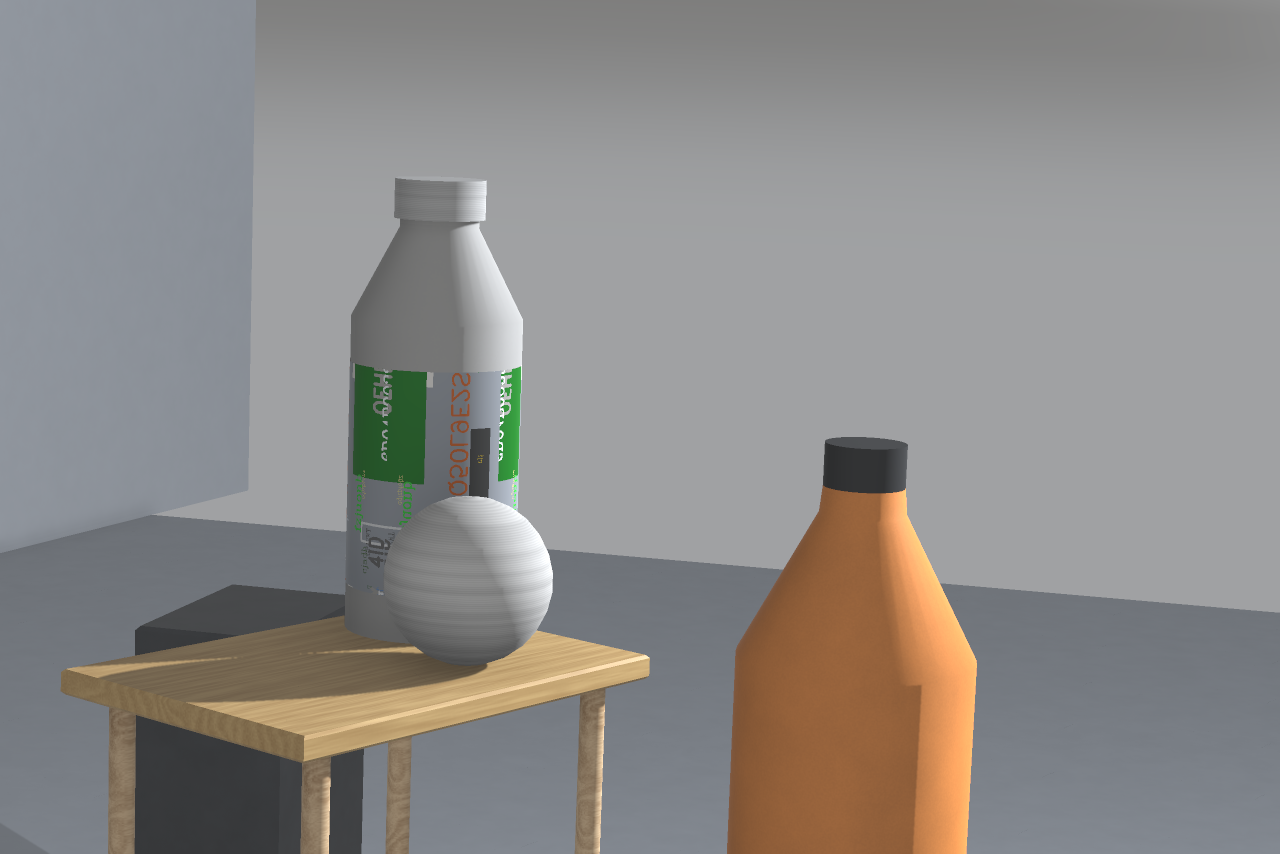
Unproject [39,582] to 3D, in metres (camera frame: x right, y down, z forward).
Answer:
(-1.202, 0.311, 5.228)

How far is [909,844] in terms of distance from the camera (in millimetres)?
923

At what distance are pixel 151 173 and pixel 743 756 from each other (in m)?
5.128

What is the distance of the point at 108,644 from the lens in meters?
4.716

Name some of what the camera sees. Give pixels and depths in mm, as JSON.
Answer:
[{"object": "bottle", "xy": [427, 383], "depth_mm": 838}]

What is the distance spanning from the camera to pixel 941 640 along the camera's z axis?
0.928 metres

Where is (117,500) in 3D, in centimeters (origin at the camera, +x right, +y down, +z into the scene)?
(-117.7, 16.6, 588.6)

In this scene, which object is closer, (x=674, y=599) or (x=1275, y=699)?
(x=1275, y=699)

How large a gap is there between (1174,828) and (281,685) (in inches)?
125.58

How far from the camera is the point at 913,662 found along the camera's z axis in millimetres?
917

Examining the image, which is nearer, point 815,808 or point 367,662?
point 367,662

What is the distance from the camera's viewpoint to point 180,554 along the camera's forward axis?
5.566 meters

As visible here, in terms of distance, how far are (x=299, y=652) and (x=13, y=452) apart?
484.2 cm

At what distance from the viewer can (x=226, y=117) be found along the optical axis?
615.6 centimetres

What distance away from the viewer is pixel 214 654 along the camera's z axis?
2.707 ft

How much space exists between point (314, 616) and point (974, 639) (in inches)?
100.04

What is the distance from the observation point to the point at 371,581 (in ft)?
2.798

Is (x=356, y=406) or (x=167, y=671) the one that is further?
(x=356, y=406)
